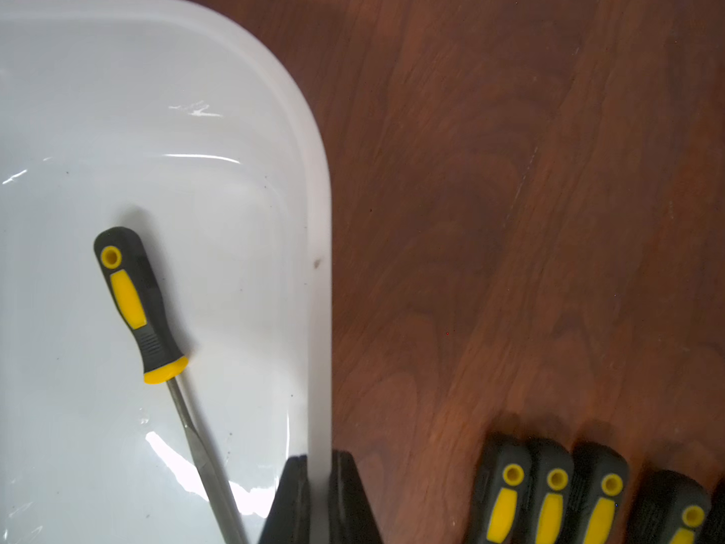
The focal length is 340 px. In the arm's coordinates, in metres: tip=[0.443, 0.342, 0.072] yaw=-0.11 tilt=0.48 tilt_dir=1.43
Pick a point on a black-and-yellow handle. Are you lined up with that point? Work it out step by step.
Black-and-yellow handle: at (119, 250)
Going straight down, the gripper lands at: (325, 410)
Gap right in the picture: about -0.083 m
Gap up in the picture: about 0.064 m
Picture right, in the arm's axes = (cos(yaw), sin(yaw)) = (cos(-0.11), sin(-0.11)) = (0.994, -0.110)
Picture up, in the arm's axes = (-sin(yaw), cos(yaw)) = (0.110, 0.994)
Move = gap right * picture right + gap up * picture up = -0.083 * (0.994, -0.110) + 0.064 * (0.110, 0.994) = (-0.075, 0.073) m
New position = tip + move = (0.443, 0.342) + (-0.075, 0.073) = (0.368, 0.415) m
Distance to move = sqrt((-0.075)^2 + 0.073^2) = 0.105 m
Lined up (within 0.02 m)? 0.105 >= 0.02, so no
